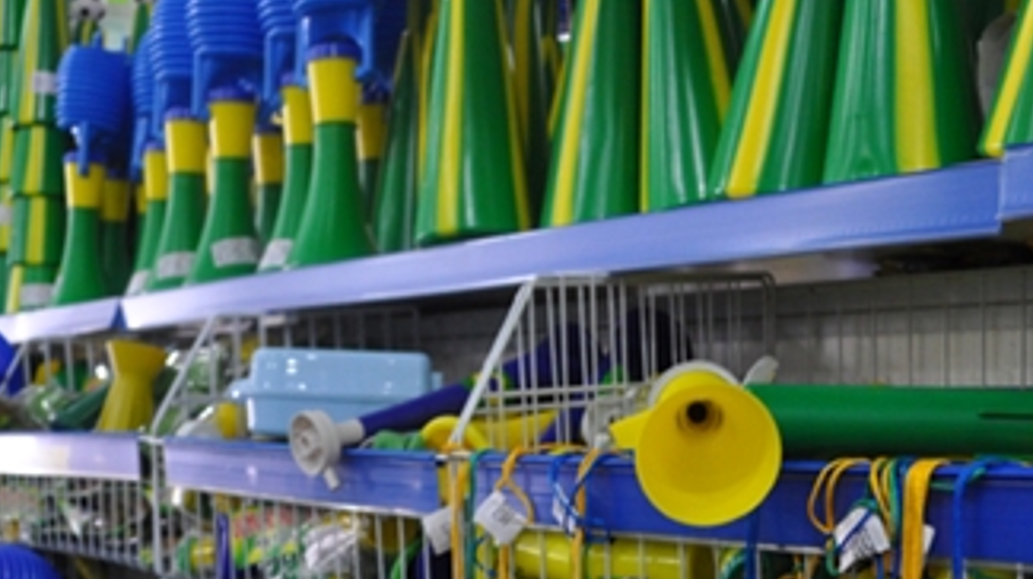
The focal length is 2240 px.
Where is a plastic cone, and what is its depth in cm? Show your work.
Position in the image: (332, 163)
Opposite edges: (332, 262), (335, 42)
Apparent span = √((335 - 332)² + (262 - 42)²) = 220 px
True span ≈ 25.1 cm
Depth = focal length · true span / apparent span = 2240 · 25.1 / 220 = 255.6 cm
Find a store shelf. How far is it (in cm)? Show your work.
Position in the image: (621, 246)
Opposite edges: (125, 310), (996, 195)
Apparent span = √((996 - 125)² + (310 - 195)²) = 879 px
True span ≈ 73.9 cm
Depth = focal length · true span / apparent span = 2240 · 73.9 / 879 = 188.3 cm
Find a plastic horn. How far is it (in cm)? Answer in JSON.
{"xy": [967, 421], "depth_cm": 154.5}
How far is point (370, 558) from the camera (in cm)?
216.4
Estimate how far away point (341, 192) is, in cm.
257.2
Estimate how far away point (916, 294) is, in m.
2.114
